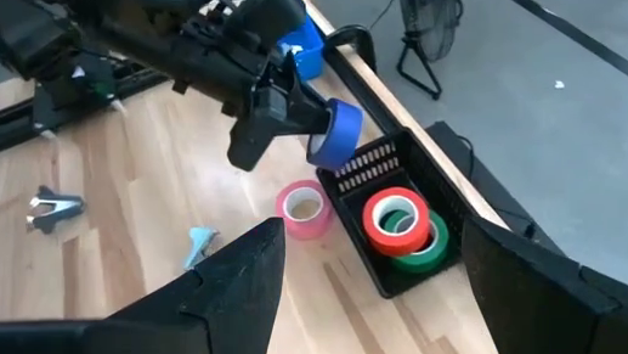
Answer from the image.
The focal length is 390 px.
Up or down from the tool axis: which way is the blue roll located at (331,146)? down
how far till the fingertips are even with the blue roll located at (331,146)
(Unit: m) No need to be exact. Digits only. 0.21
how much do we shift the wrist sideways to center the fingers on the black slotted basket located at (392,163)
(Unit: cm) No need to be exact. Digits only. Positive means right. 5
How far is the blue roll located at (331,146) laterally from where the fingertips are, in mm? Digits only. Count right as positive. -19
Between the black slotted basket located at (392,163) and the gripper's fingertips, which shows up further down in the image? the gripper's fingertips
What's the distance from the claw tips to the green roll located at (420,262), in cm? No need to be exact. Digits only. 27
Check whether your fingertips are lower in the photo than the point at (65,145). yes
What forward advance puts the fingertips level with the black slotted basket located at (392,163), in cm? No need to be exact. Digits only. 33
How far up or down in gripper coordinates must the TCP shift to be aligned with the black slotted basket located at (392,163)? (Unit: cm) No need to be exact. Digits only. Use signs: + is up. -10
